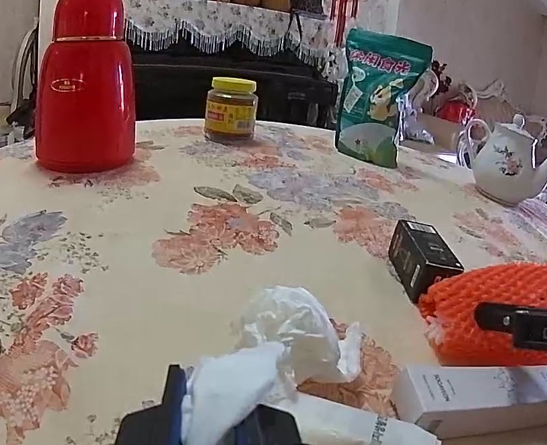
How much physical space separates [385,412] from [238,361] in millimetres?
147

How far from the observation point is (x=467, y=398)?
7.72 inches

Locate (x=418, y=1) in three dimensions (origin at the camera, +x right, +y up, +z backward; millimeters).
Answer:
(1381, 2028, -3252)

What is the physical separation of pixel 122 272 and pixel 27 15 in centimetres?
371.5

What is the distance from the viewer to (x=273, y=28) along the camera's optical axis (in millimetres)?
2417

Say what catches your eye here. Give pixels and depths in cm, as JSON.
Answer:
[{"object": "crumpled white tissue", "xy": [225, 406], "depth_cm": 9.1}]

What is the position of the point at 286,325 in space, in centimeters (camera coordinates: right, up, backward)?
(0.6, -4.8, -18.9)

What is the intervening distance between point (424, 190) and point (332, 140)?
0.27m

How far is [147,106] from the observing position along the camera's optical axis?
2.11 metres

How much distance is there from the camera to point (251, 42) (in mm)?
2386

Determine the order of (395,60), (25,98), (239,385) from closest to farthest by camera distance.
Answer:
1. (239,385)
2. (395,60)
3. (25,98)

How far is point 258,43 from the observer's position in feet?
7.90

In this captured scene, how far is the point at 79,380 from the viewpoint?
19.1 centimetres

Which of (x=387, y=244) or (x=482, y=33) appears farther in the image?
(x=482, y=33)

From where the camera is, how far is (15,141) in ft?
6.45

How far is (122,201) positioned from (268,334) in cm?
28.2

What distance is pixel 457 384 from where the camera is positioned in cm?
20.5

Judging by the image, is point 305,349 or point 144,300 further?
point 144,300
